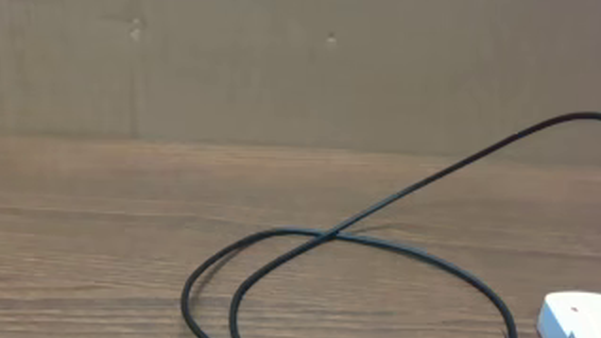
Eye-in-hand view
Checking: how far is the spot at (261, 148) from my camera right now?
Approximately 62.9 cm.
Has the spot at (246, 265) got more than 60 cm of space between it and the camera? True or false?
False.
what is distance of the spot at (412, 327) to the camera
Approximately 39.7 cm.
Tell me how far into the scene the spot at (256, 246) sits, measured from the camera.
Approximately 46.4 cm.
